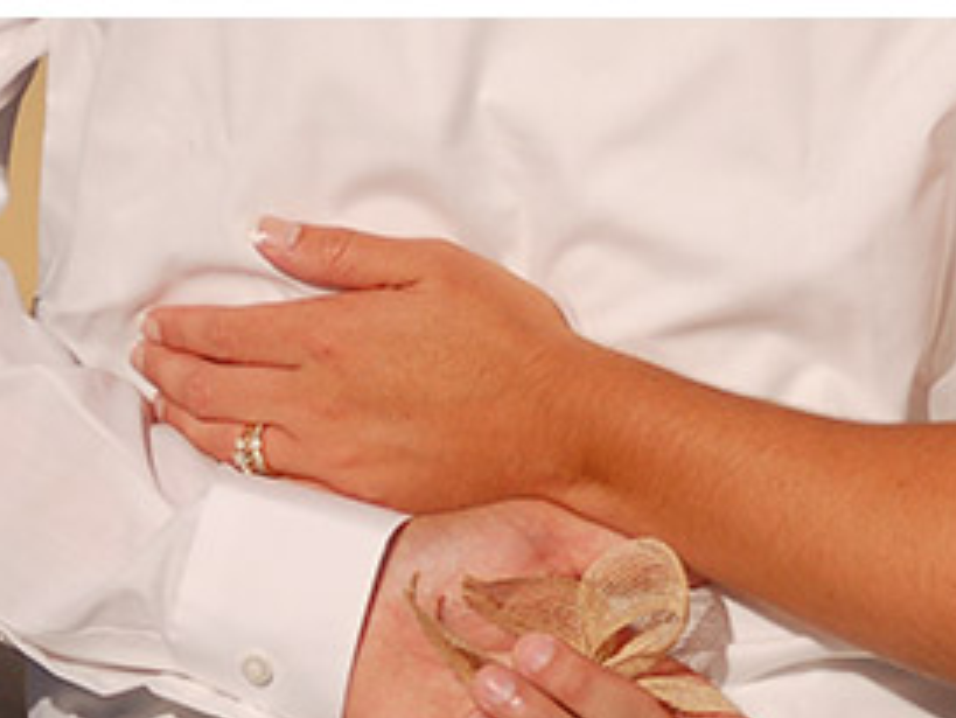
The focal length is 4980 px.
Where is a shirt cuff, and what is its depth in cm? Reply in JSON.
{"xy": [278, 600], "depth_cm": 178.5}
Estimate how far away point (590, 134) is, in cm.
177.4
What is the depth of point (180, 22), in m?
1.815
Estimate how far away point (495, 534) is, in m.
1.805
